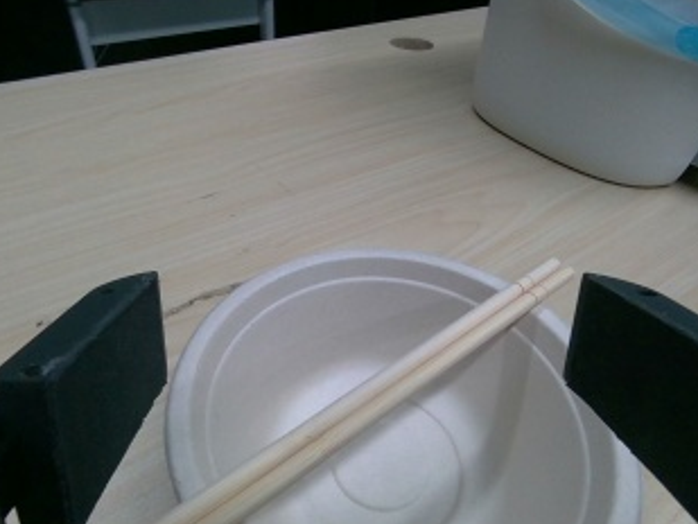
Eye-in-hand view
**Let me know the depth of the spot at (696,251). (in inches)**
approx. 11.4 inches

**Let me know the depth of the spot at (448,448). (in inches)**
approx. 7.0 inches

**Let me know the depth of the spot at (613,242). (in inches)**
approx. 11.4 inches

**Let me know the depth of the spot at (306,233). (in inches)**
approx. 10.8 inches

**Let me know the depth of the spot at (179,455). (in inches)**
approx. 5.0 inches

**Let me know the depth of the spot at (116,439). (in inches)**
approx. 3.0 inches

